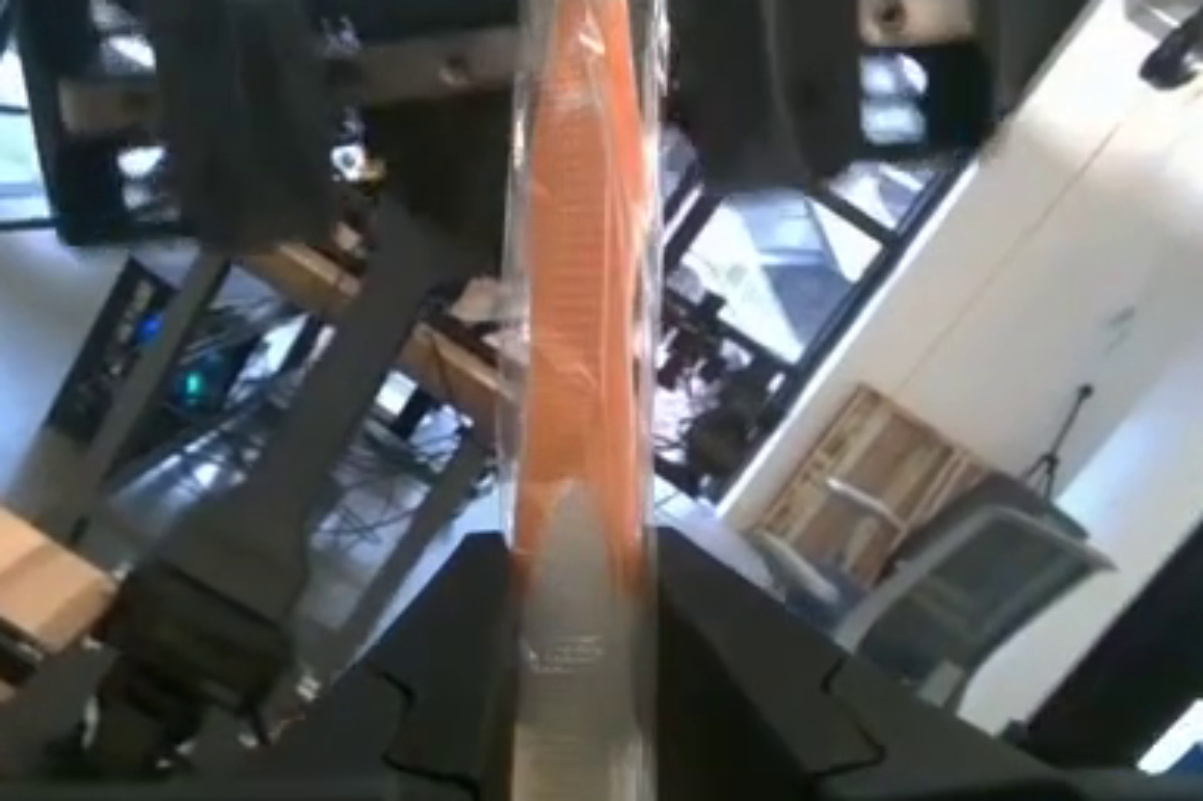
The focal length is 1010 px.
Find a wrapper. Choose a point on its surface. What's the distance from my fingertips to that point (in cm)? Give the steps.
Where the fingertips would meet: pixel (580, 569), depth ≈ 11.0 cm
Wrapper: pixel (581, 247), depth ≈ 10.1 cm
Forward = object depth - fingertip depth = 10.1 - 11.0 = -0.9 cm
Right of the fingertips ≈ -0.1 cm
Down from the fingertips ≈ -3.4 cm
Distance = sqrt(forward^2 + right^2 + down^2) = sqrt((-0.9)^2 + (-0.1)^2 + (-3.4)^2) = 3.5 cm
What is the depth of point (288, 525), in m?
0.489
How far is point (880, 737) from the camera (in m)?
0.063
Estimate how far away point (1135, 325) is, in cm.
380.6
